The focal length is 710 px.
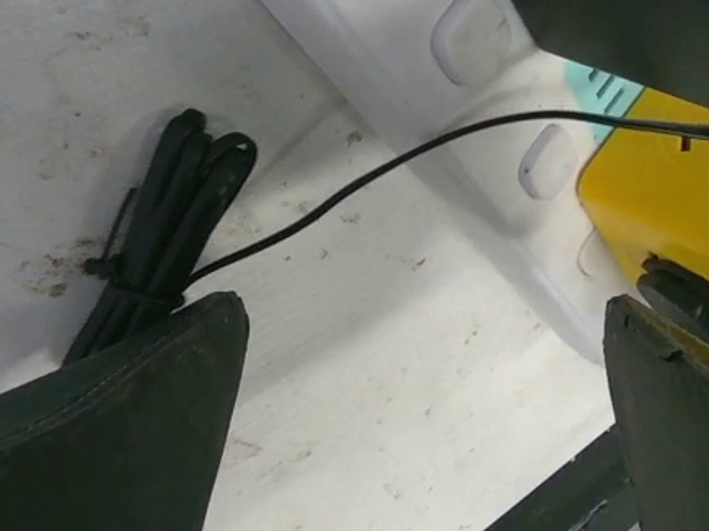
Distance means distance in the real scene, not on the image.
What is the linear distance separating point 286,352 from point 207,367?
64mm

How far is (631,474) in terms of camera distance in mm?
124

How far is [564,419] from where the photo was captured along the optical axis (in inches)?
12.21

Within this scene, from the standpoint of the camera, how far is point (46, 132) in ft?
0.435

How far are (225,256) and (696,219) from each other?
0.106 metres

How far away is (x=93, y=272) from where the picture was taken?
5.93 inches

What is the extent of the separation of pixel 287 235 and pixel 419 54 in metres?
0.061

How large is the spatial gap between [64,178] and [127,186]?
0.039 feet

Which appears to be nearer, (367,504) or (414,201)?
(414,201)

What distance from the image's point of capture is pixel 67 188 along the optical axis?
140 mm

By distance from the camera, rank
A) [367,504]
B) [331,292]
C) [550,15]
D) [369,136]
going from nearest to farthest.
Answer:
[550,15] < [369,136] < [331,292] < [367,504]

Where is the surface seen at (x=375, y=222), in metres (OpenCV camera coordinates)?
(0.006, -0.011, 0.187)

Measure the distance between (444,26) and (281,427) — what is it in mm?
128

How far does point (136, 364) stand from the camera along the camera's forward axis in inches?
4.21

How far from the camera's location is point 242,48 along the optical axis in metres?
0.142

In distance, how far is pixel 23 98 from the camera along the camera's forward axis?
0.419 ft

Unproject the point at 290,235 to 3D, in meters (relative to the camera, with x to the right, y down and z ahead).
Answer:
(-0.015, -0.007, 0.173)

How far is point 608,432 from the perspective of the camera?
0.344 m

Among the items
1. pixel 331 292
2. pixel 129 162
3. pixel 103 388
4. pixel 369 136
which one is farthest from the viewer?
pixel 331 292

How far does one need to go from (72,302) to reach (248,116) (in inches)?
2.07

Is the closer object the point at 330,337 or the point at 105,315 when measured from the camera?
the point at 105,315

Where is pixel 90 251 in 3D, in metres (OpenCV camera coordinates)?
(-0.052, -0.003, 0.149)
